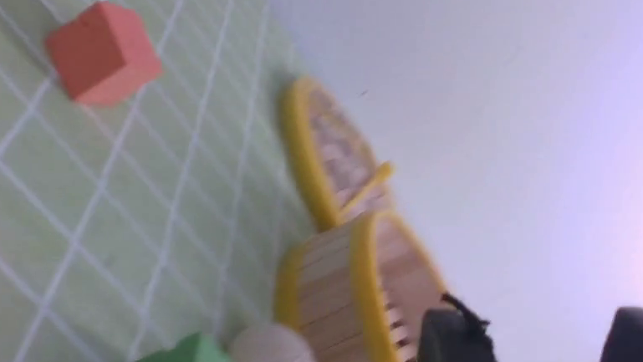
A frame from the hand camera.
the spot at pixel (263, 15) camera range: 71.6 cm.
the spot at pixel (191, 234) depth from viewpoint: 39.6 cm.
farther from camera (the spot at pixel (148, 343) vs the spot at pixel (391, 251)): The spot at pixel (391, 251).
